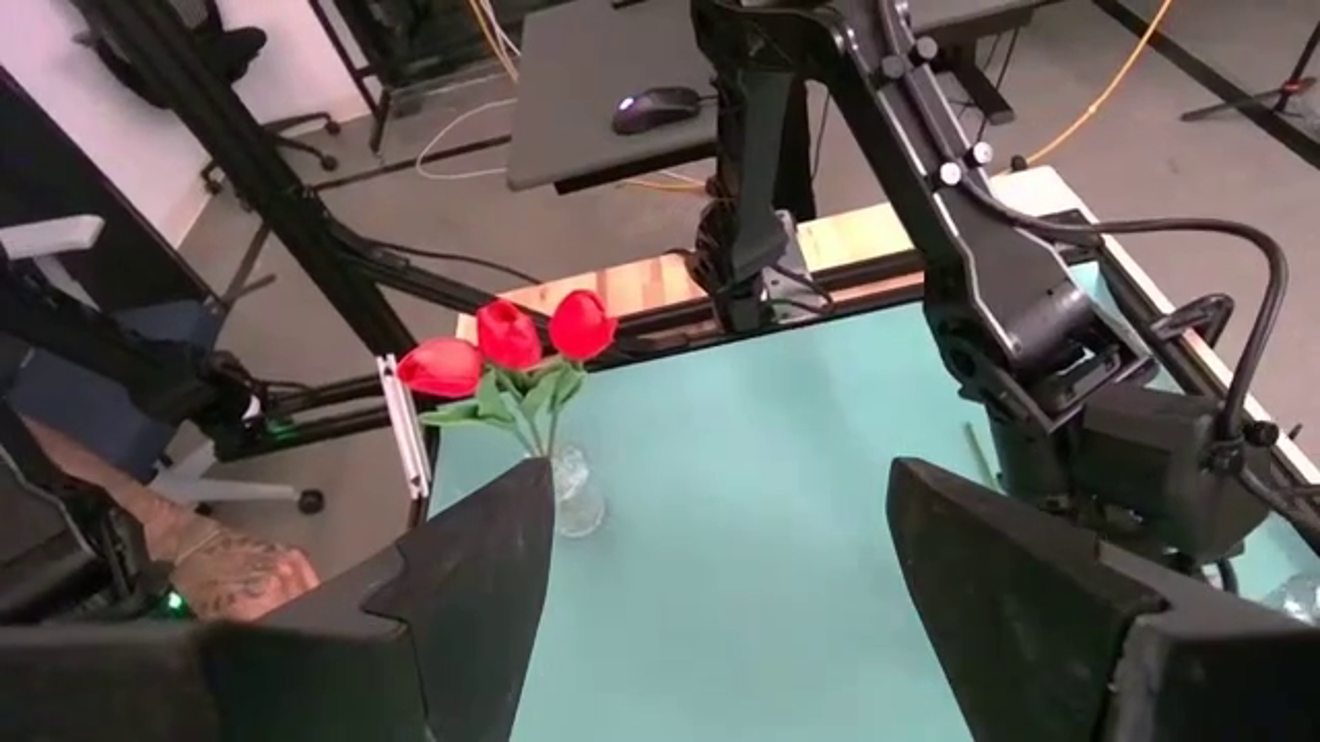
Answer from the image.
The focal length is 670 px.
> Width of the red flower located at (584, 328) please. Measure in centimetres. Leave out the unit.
3.5
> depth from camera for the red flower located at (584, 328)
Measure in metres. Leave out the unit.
0.364
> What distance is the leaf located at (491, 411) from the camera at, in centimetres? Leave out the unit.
43.4
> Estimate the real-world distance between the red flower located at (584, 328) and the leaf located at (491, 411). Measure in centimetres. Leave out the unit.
11.0
